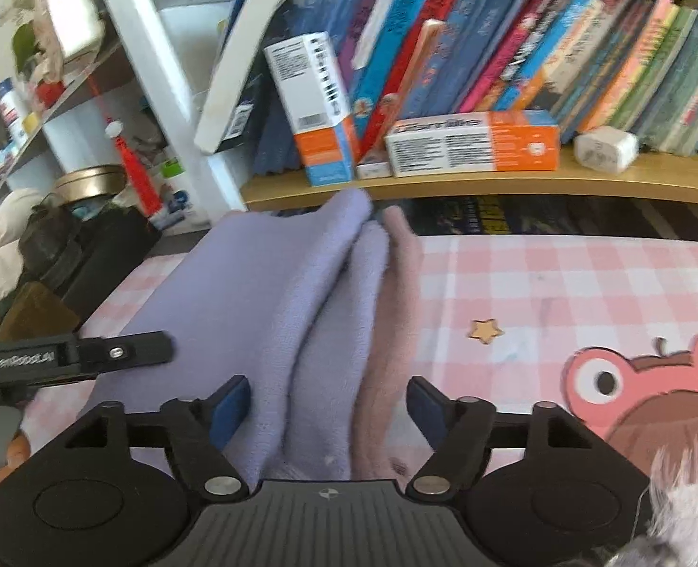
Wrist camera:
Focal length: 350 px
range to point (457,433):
8 centimetres
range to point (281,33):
26 centimetres
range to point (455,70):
27 centimetres
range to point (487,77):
26 centimetres
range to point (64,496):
4 centimetres
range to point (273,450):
11 centimetres
